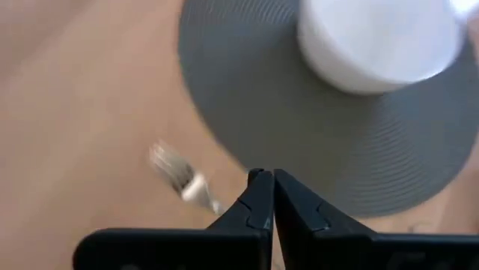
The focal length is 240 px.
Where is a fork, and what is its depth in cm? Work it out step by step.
Pixel: (179, 178)
Endpoints: (174, 190), (197, 170)
Span in pixels = √((197 − 174)² + (190 − 170)²) = 30 px
True span ≈ 2.6 cm
Depth = focal length × true span / span in pixels = 240 × 2.6 / 30 = 20.8 cm
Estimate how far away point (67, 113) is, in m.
0.218
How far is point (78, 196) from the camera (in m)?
0.207
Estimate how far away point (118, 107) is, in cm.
22.8
